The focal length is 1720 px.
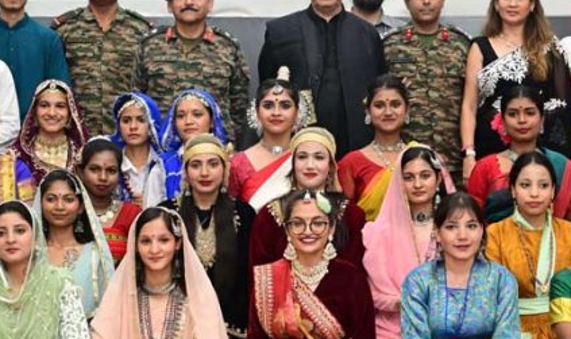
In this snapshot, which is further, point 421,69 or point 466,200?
point 421,69

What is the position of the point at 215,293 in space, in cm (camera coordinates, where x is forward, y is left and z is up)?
(715, 29, -52)

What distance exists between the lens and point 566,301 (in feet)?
22.6

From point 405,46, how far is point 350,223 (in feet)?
4.91

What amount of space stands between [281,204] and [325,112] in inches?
44.3

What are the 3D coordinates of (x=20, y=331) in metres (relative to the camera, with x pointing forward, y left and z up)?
(6.95, 1.06, -0.65)

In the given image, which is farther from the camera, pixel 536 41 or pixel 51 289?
pixel 536 41

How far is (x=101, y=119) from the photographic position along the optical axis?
8772mm

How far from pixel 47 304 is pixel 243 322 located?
90 cm

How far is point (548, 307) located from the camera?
7102 millimetres

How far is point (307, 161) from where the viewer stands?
759 centimetres

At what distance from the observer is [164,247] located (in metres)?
6.99

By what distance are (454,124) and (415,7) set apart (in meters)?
0.65

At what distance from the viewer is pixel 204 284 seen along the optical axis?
23.2 feet

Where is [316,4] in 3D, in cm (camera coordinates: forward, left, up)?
(857, -15, 82)

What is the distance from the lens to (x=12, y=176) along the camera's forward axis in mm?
7725

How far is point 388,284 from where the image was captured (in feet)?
24.1

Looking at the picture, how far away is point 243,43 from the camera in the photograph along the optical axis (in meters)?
10.4

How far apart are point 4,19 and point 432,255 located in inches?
112

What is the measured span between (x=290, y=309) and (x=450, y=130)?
70.9 inches

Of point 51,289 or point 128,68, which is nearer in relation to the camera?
point 51,289
